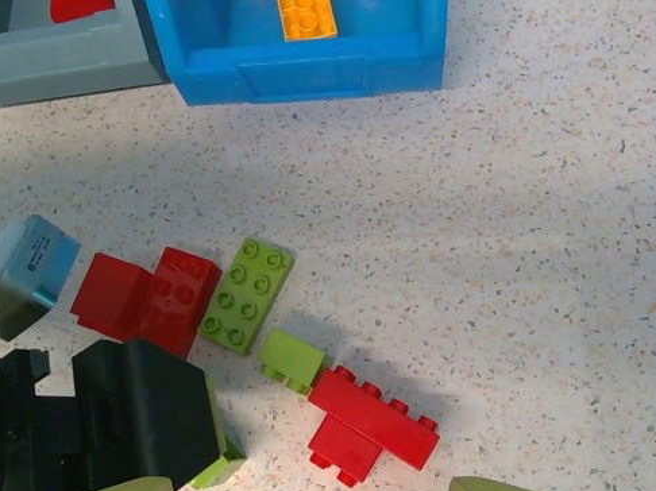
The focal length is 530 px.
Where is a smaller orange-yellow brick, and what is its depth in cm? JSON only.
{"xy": [297, 2], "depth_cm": 32.0}
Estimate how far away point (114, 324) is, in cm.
29.1
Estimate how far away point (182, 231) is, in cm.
33.2
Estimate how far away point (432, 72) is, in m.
0.28
